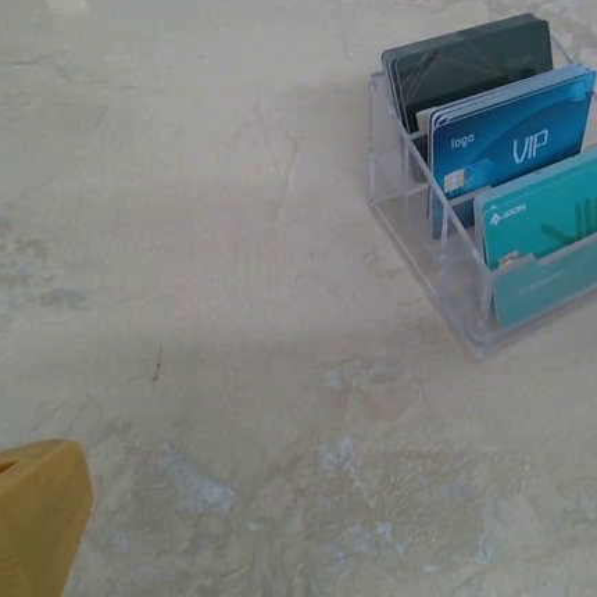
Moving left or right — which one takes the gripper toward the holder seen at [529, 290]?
right
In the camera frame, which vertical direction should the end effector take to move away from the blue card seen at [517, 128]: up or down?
down
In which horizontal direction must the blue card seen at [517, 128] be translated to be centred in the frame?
left
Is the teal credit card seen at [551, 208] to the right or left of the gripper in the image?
right
